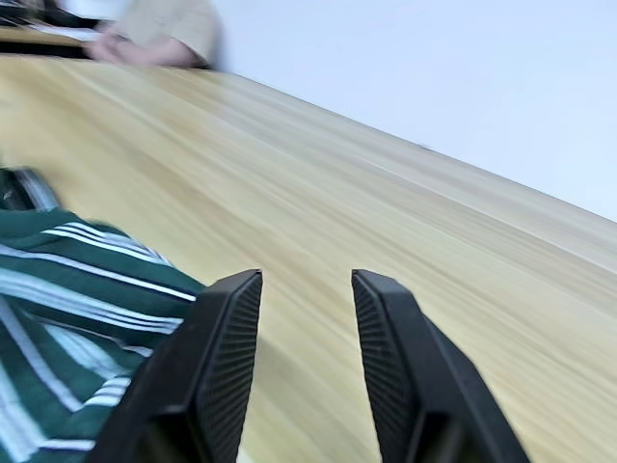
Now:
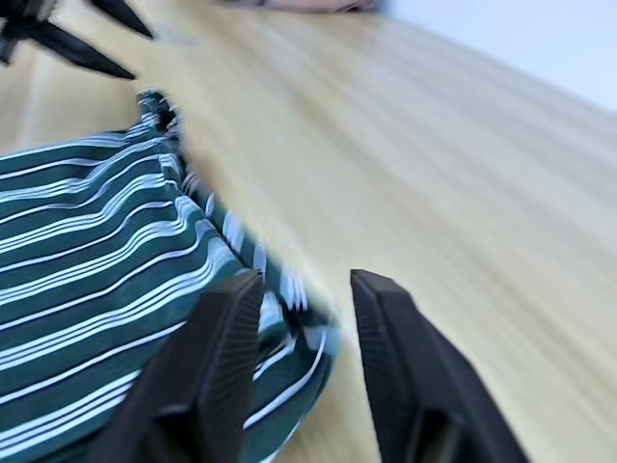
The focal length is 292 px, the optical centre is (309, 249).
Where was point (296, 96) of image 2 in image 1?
[127, 151]
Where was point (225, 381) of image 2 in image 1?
on the gripper
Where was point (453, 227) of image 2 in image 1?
[291, 256]
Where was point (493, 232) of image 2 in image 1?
[324, 255]
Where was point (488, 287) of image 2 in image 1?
[322, 304]
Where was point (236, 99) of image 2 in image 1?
[50, 160]
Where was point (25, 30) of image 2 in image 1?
out of view
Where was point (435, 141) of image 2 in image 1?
[273, 181]
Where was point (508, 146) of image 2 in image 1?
[334, 178]
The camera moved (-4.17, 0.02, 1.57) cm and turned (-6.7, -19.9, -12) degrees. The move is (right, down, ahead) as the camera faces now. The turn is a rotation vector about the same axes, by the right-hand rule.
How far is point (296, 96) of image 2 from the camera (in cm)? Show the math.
In image 1: (127, 151)
Lens distortion: small
With the camera's turn undone = (127, 151) rotated by (6.7, 19.9, 12) degrees = (265, 103)
Disparity in x = 265 - 296 = -31 px
Pixels from centre = 265 - 309 = -44 px
Depth = (focal length · move right - pixels from centre · move ahead) / disparity = (292 · (-4.17) - (-44) · 1.57) / (-31) = (-1217.64 - (-69.08)) / (-31) = -1148.56 / (-31) = 37.1 cm
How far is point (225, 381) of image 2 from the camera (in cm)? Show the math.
In image 1: it moves with the camera, so can't triangulate
Depth by eye ≈ 6.5 cm
